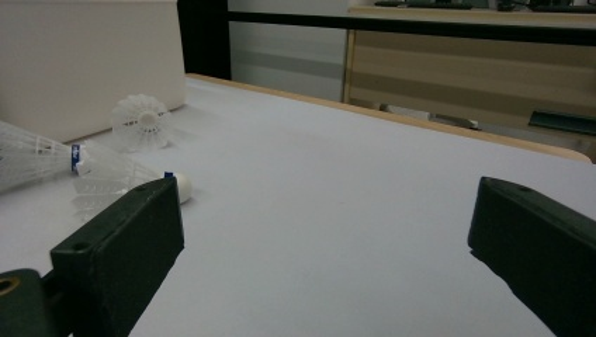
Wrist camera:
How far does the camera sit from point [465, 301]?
6.9 inches
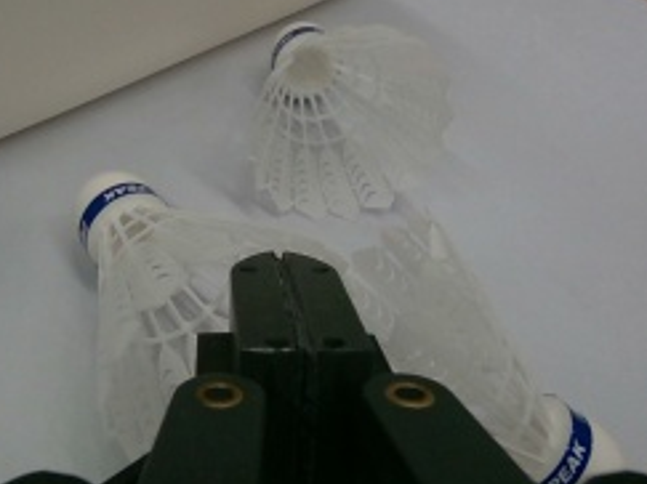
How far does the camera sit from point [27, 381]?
5.4 inches
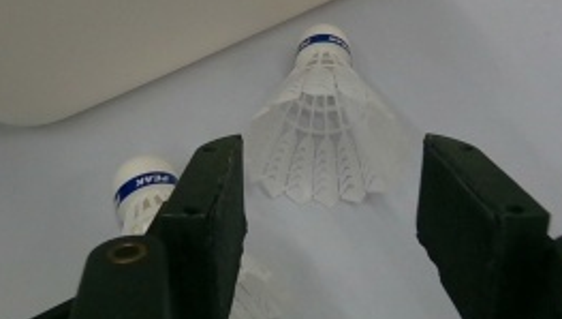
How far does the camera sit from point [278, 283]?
7.3 inches
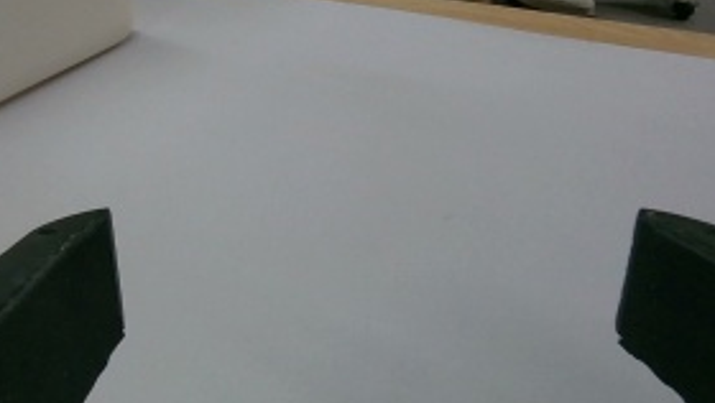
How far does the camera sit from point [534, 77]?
14.2 inches
